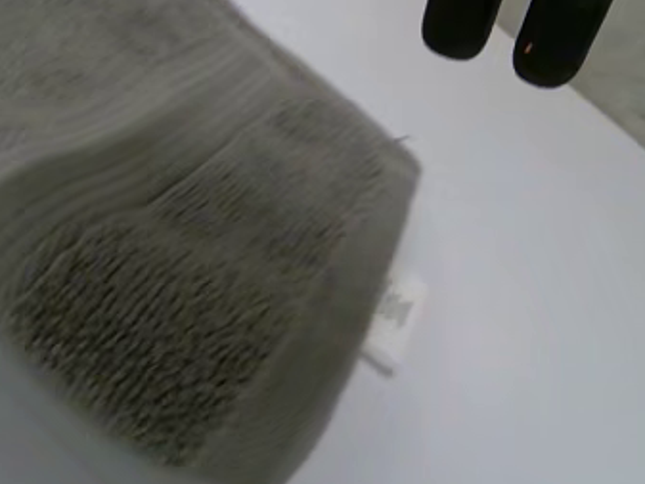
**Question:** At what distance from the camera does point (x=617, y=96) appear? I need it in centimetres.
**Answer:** Point (x=617, y=96) sits about 61.6 cm away.

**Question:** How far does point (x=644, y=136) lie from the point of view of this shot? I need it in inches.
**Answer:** Around 24.5 in.

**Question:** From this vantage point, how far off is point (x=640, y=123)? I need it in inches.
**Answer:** Maybe 24.4 in.

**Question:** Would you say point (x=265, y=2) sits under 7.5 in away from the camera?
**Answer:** no

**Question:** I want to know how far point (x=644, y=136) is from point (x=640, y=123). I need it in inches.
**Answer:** Best guess: 0.5 in.

